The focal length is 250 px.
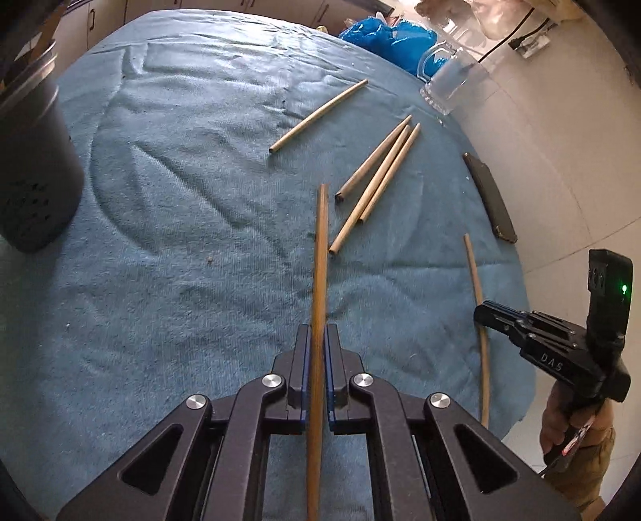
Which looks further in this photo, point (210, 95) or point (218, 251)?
point (210, 95)

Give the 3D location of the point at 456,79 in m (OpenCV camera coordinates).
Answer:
(0.268, -0.367, 0.316)

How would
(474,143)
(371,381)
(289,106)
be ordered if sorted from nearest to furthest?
(371,381) < (289,106) < (474,143)

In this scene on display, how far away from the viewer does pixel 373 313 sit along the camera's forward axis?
6.01 inches

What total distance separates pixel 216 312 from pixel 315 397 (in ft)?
0.216

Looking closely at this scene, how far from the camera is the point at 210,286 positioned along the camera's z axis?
0.117 m

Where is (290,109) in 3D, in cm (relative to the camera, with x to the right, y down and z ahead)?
(-2.6, -14.4, 18.9)

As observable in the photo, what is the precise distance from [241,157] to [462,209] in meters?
0.255

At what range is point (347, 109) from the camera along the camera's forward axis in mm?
228

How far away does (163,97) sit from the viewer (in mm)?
138

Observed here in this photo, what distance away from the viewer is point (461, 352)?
0.177m

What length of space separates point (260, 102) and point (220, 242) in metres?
0.141

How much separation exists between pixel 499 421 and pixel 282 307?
267 millimetres

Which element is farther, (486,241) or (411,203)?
(486,241)

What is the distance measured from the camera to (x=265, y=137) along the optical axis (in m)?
0.166

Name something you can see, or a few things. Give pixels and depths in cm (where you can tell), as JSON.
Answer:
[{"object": "blue bag", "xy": [389, 35]}, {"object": "long wooden stick", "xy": [321, 249], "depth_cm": 15.1}, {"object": "dark perforated holder", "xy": [32, 160]}]

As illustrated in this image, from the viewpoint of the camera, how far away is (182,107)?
0.143 meters

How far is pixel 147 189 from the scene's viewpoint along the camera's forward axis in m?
0.116
